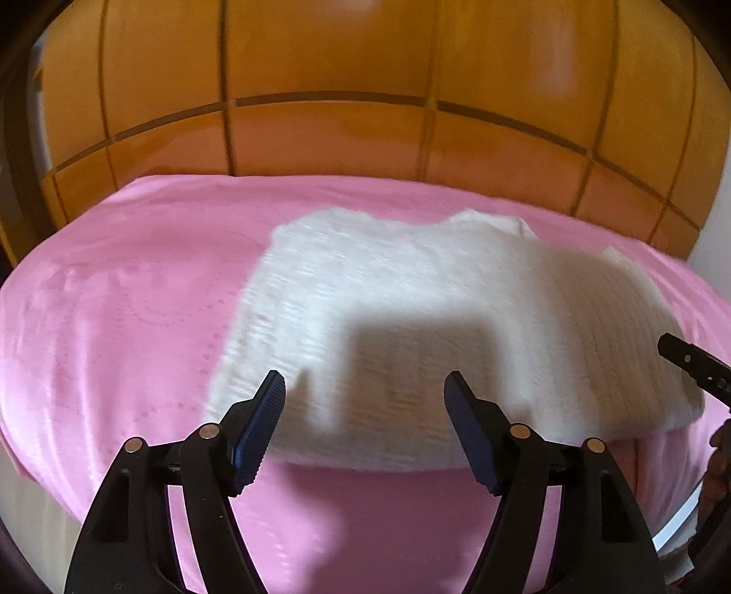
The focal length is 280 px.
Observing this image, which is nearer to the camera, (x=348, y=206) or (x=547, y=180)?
(x=348, y=206)

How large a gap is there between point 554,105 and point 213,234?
624 millimetres

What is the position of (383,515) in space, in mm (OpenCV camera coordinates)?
(9, 107, 114)

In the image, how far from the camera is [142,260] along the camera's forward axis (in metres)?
0.24

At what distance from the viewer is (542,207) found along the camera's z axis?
512 mm

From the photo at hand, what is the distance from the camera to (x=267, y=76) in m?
0.35

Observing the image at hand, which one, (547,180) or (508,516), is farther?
(547,180)

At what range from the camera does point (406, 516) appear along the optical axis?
114mm

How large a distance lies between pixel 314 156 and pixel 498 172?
0.36 metres

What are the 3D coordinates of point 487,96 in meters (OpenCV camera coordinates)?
(0.217, -0.374, 0.368)

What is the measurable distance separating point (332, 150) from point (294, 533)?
54.0 cm

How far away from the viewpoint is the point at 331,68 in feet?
1.16

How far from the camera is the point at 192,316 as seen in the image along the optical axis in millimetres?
192

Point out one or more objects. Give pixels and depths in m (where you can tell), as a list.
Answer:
- pink bedspread (114,320)
- wooden panelled headboard (320,69): 0.354 m
- white ribbed sweater (456,320)

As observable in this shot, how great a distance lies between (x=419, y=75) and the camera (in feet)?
1.17

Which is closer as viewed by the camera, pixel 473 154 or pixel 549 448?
pixel 549 448

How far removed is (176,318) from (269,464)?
14.1 centimetres

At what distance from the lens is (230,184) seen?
423 millimetres
